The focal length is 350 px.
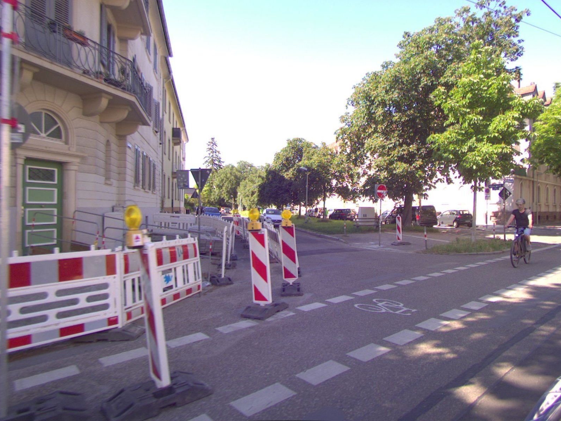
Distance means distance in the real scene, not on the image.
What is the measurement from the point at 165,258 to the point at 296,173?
89.4ft

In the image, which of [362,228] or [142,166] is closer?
[142,166]

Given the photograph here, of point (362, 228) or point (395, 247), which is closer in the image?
point (395, 247)

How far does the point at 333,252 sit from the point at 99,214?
7571 mm

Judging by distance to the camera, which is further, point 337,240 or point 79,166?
point 337,240

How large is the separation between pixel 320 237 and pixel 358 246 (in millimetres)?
4873

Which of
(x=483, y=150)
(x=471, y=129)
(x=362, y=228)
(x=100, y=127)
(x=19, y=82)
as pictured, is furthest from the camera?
(x=362, y=228)

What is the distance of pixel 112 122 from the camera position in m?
11.9

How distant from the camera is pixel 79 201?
31.8 ft

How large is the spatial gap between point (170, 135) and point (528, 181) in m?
32.2

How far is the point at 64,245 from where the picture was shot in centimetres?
946

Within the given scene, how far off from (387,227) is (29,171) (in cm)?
1840

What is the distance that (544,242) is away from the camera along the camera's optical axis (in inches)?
644

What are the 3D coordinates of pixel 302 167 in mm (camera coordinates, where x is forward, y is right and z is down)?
(27595, 1777, -3315)

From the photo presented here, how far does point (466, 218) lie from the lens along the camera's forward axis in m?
29.1

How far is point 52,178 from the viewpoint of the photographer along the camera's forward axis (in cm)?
923

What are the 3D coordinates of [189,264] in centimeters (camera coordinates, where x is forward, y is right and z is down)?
(1011, -260, 150)

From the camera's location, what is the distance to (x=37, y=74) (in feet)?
6.52

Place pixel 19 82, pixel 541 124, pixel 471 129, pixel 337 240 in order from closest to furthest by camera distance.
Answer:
pixel 19 82 < pixel 471 129 < pixel 337 240 < pixel 541 124

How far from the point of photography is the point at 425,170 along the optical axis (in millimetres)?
20730

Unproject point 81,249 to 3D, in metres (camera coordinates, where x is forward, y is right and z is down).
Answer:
(9.16, -5.14, 0.97)

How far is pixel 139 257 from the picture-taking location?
486 centimetres

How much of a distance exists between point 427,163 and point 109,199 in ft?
56.7
